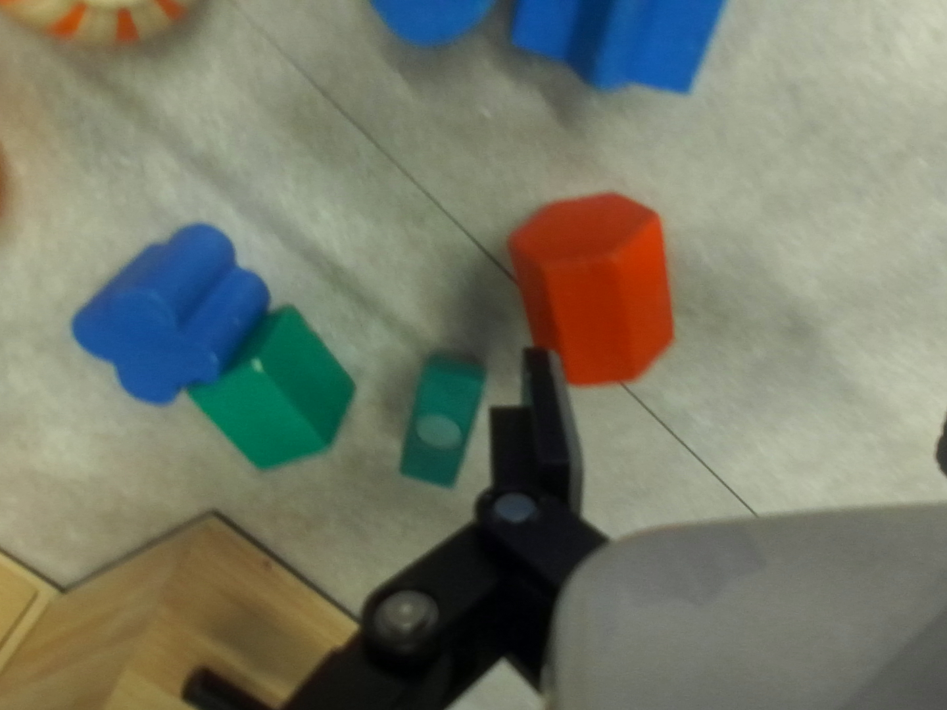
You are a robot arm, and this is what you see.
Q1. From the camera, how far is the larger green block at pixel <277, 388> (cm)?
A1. About 22.4 cm

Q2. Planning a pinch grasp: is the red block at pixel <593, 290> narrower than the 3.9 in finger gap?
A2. Yes

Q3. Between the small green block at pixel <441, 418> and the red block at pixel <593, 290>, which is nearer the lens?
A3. The red block

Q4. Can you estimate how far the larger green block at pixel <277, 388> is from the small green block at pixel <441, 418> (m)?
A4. About 0.053 m

